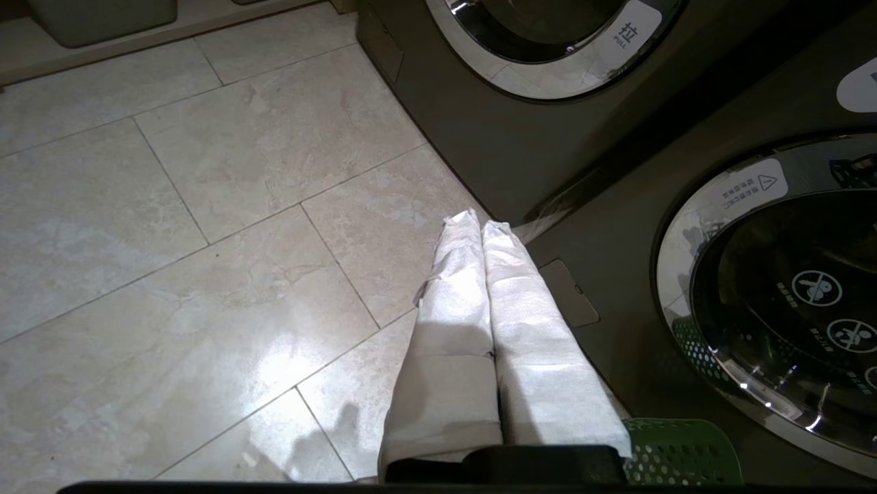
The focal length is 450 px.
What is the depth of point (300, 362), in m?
0.90
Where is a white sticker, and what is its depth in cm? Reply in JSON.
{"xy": [754, 186], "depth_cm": 59.6}
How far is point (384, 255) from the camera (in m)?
1.03
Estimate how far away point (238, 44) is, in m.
1.09
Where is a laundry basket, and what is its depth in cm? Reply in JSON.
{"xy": [683, 450], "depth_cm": 84.6}
